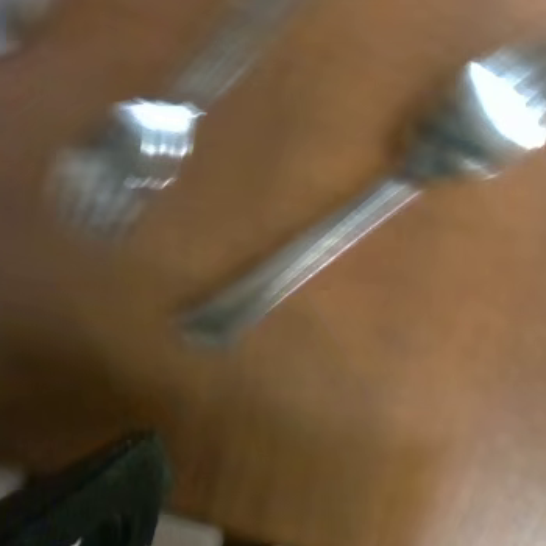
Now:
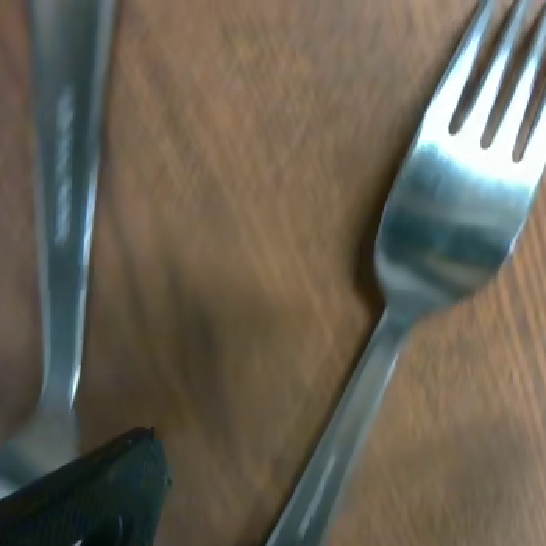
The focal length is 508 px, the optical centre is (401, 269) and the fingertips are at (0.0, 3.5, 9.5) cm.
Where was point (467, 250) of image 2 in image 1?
[480, 151]
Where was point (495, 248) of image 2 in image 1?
[498, 160]
